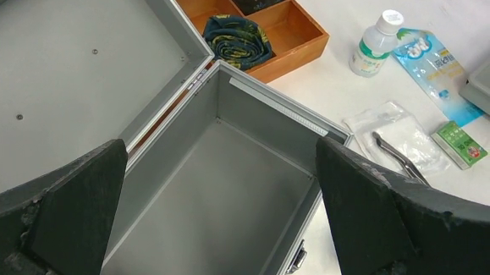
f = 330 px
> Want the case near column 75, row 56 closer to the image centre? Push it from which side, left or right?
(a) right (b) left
(b)
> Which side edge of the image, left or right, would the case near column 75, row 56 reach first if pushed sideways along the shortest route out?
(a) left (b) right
(a)
